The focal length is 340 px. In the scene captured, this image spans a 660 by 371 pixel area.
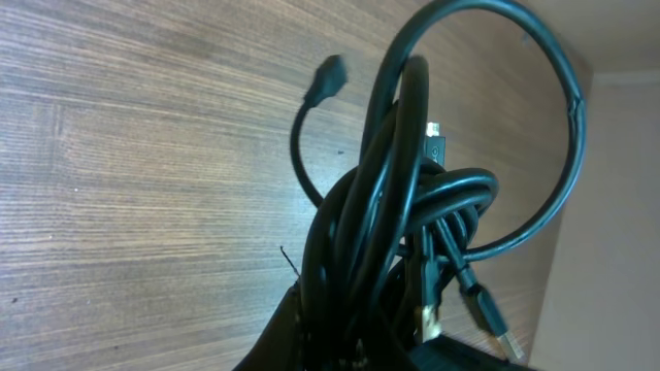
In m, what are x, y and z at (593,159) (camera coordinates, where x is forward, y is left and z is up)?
(0.741, -0.589, 0.061)

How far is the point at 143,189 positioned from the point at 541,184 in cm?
70.6

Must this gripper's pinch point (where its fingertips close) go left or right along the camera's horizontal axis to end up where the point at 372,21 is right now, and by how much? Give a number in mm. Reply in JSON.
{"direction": "right", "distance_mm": 44}

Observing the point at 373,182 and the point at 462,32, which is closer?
the point at 373,182

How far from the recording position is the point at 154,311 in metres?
0.26

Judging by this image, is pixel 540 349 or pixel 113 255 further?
pixel 540 349

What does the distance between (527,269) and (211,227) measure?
0.68 metres

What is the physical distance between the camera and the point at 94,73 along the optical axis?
8.29 inches

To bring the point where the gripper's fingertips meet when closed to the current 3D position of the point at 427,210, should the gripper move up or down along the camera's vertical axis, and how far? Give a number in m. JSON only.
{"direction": "up", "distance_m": 0.026}

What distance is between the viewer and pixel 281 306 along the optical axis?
0.261ft

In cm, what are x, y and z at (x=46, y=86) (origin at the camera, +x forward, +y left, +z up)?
(19.8, 17.0, 6.0)

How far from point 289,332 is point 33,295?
0.764ft

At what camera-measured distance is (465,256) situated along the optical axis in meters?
0.15

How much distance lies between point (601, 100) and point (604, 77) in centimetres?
5.0

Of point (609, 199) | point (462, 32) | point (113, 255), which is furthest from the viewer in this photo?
point (609, 199)

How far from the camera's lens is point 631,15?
1.699ft

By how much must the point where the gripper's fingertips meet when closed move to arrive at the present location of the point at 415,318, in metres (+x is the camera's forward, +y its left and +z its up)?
(0.043, -0.036, -0.021)

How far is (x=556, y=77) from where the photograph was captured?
62.7 cm

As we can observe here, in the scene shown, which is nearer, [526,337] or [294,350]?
[294,350]

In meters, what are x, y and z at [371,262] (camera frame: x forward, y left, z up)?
(0.082, -0.010, -0.019)

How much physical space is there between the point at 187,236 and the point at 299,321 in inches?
8.51

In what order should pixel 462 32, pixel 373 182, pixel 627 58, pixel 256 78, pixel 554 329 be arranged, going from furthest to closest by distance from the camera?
pixel 554 329
pixel 627 58
pixel 462 32
pixel 256 78
pixel 373 182

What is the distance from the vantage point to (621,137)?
70.6 cm

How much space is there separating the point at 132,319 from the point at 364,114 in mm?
275

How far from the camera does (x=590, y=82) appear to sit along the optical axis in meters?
0.74

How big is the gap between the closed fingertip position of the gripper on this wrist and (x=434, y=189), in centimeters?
4.7

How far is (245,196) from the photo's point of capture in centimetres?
28.6
